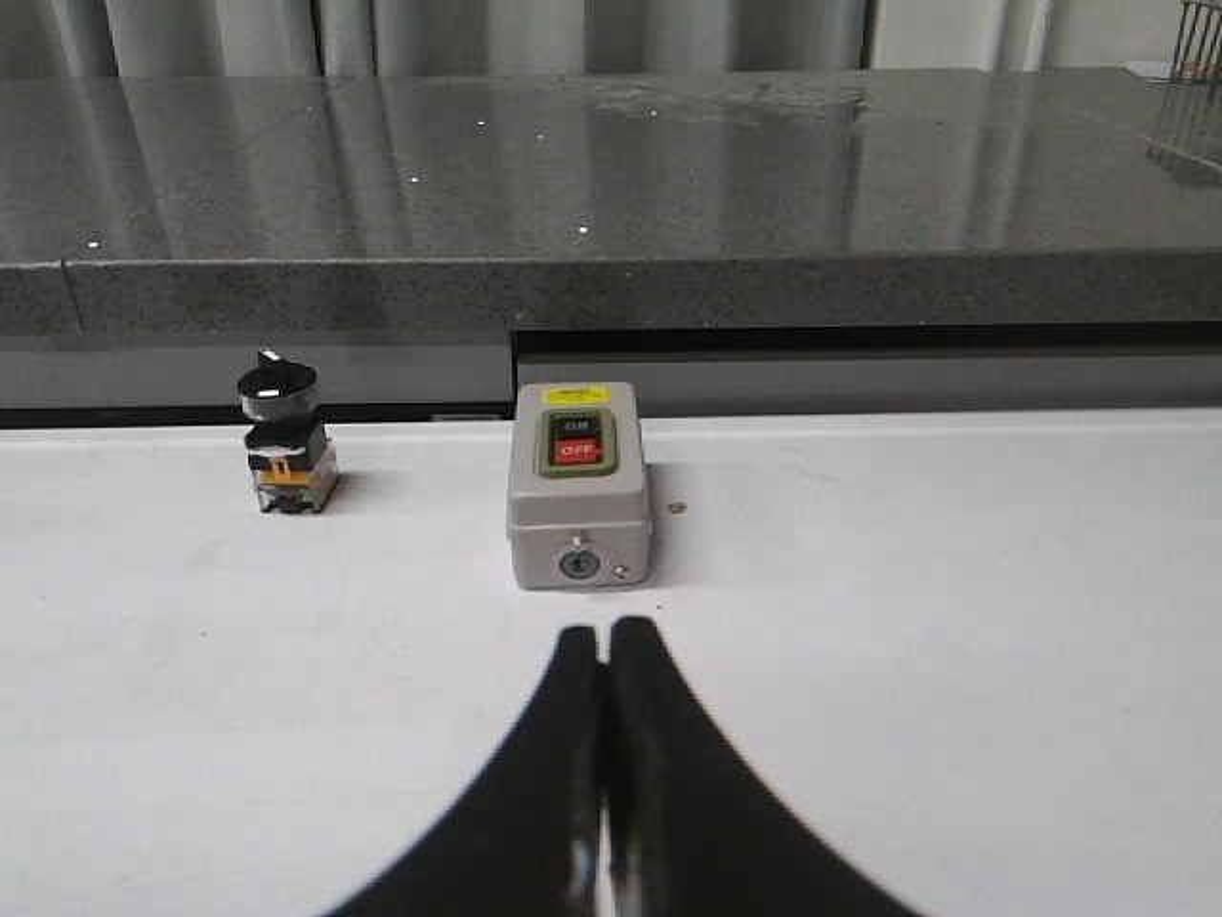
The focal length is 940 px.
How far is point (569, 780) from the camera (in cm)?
7.7
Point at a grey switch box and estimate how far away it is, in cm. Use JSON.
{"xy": [581, 486], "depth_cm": 37.5}
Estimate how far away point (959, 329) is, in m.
0.513
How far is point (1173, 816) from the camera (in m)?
0.294
